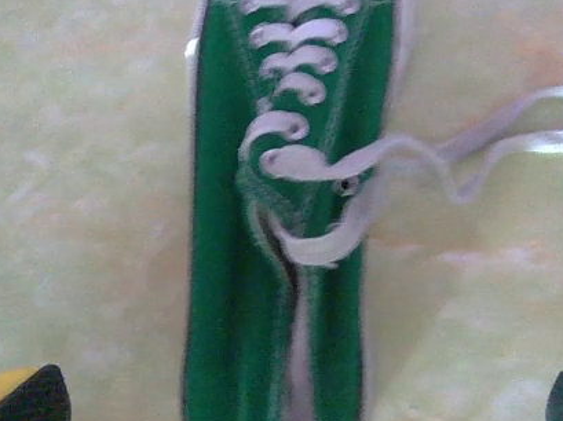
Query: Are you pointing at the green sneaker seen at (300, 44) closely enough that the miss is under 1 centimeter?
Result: no
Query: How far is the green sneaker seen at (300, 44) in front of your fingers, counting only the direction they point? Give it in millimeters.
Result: 134 millimeters
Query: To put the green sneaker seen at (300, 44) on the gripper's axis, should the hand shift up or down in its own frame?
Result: up
